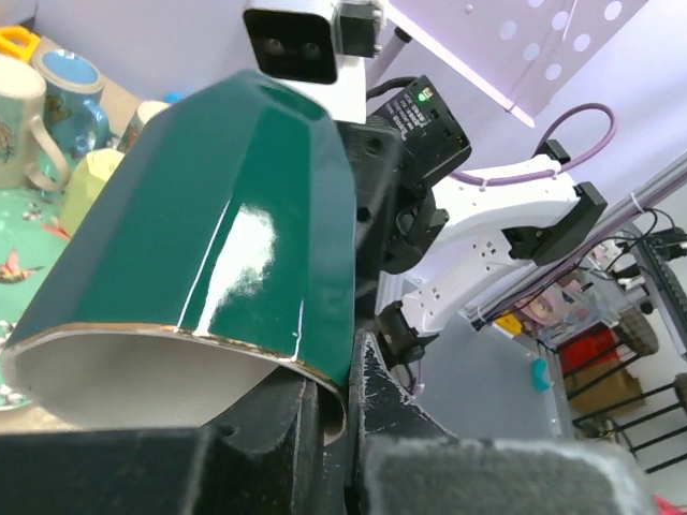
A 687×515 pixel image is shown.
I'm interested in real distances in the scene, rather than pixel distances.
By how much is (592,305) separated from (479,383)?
381 mm

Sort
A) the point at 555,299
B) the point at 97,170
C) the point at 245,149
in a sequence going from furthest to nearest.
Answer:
the point at 555,299
the point at 97,170
the point at 245,149

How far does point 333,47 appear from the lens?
21.4 centimetres

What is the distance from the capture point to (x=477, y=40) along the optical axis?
54.2 centimetres

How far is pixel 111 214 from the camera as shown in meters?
0.120

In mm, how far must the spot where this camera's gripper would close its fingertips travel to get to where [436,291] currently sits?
536

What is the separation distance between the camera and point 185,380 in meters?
0.155

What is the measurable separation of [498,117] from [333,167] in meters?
0.698

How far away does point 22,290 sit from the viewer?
53.6 cm

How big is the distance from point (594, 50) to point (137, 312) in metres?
0.611

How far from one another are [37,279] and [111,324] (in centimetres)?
55.3

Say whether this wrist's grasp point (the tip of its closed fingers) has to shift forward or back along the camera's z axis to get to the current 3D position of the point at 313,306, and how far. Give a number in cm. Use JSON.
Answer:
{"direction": "back", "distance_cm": 3.5}

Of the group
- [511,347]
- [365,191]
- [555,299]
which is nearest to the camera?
[365,191]

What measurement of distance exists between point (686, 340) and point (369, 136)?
754mm

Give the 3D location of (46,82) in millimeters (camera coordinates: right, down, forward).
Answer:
(-378, -224, 602)

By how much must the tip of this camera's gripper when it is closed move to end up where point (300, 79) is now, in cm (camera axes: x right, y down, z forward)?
(-2.0, -11.3, 8.2)

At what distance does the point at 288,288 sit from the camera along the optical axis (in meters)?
0.111

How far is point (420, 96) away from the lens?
0.953 feet

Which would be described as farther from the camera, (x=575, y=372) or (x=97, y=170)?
(x=575, y=372)

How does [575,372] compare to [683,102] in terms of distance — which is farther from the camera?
[575,372]

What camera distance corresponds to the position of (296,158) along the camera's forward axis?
0.139 m

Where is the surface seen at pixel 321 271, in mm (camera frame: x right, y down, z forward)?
(-6, 4, 121)

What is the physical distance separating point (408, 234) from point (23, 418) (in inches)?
16.74

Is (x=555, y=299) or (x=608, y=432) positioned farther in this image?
(x=608, y=432)

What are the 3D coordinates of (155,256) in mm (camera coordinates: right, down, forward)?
(-43, 0, 106)

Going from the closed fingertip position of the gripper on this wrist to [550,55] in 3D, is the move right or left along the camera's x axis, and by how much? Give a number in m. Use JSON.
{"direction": "right", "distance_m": 0.250}

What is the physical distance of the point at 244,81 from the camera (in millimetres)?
155
